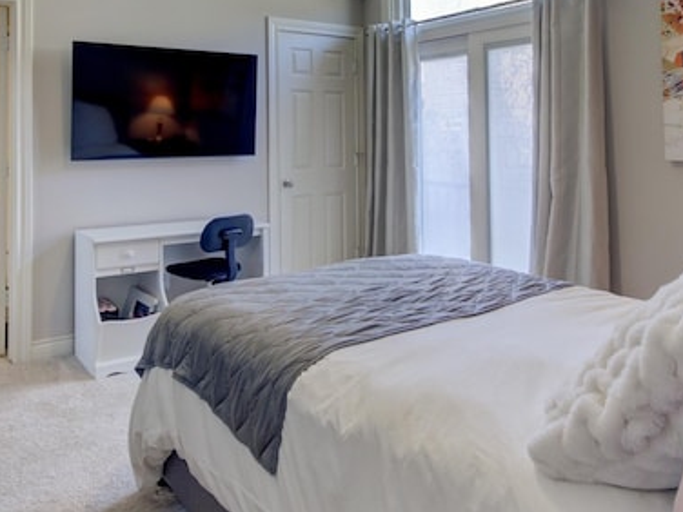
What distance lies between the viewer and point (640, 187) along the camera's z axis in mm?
3352

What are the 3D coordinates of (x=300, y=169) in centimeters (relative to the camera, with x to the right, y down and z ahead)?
(-31, -64, 453)

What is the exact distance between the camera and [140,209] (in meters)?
3.77

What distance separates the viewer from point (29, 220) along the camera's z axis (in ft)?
10.9

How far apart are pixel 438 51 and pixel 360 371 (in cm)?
331

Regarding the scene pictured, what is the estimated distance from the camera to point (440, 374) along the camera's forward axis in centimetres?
136

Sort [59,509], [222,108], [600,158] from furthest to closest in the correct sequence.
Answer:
1. [222,108]
2. [600,158]
3. [59,509]

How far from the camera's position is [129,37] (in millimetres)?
3576

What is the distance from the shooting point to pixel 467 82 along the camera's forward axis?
4.08 meters

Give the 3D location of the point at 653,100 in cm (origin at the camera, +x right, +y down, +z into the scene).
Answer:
(152, -78, 325)

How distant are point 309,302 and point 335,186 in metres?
2.89

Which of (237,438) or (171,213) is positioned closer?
(237,438)

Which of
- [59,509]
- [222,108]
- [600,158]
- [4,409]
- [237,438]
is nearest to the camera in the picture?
[237,438]

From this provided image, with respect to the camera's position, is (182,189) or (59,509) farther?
(182,189)

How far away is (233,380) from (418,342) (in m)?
0.48

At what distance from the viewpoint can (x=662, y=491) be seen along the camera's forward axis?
0.99 m

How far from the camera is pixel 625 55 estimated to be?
10.9 ft

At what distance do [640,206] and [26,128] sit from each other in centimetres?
330

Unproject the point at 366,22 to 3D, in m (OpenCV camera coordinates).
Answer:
(0.18, -1.79, 4.71)

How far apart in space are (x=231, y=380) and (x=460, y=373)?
593 mm

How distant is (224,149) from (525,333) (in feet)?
9.22

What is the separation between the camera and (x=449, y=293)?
210 centimetres

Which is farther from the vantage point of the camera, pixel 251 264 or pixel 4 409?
pixel 251 264
